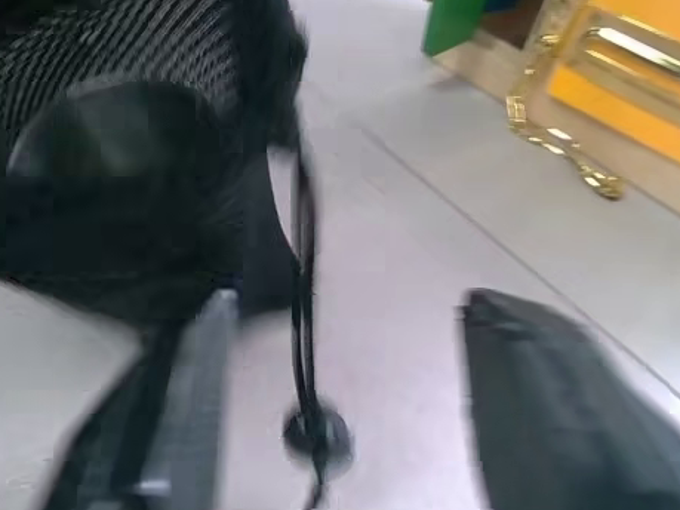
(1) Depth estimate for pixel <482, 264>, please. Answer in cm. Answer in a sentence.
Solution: Its depth is about 27.5 cm.
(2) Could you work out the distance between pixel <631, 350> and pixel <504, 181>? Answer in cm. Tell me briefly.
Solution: approx 11.0 cm
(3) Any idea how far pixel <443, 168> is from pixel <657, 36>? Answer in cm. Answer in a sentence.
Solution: It's about 11.8 cm.
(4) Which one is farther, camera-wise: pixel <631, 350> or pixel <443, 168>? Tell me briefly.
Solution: Pixel <443, 168>.
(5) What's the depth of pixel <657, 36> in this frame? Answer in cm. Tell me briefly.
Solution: Roughly 29.5 cm from the viewpoint.
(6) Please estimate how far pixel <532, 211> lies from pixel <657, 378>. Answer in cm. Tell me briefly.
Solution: About 10.0 cm apart.
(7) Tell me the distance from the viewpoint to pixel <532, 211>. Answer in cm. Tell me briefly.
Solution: 31.0 cm, roughly.
